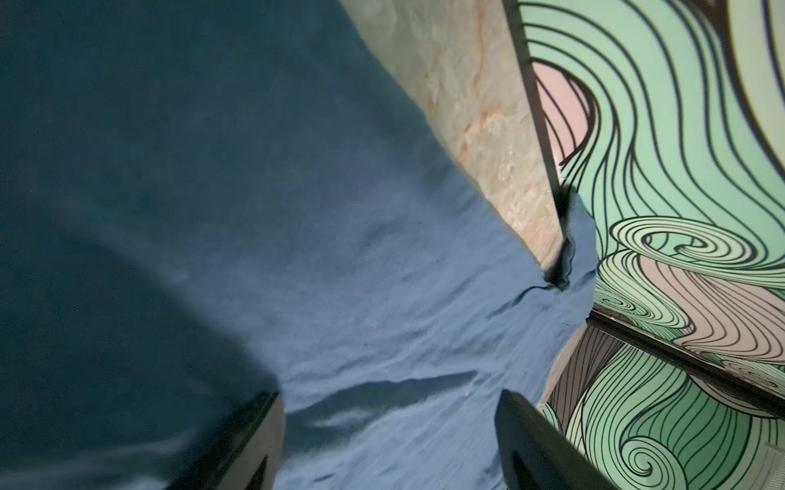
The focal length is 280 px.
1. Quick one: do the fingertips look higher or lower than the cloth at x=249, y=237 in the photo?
In the photo, the fingertips appear lower than the cloth at x=249, y=237.
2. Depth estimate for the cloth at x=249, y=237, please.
72 millimetres.
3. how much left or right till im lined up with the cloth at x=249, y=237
That's 36 millimetres to the left.
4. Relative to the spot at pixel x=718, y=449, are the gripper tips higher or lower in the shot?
The gripper tips are higher in the shot.
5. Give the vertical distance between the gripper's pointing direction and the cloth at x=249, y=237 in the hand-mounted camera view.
Around 58 millimetres up, I think.
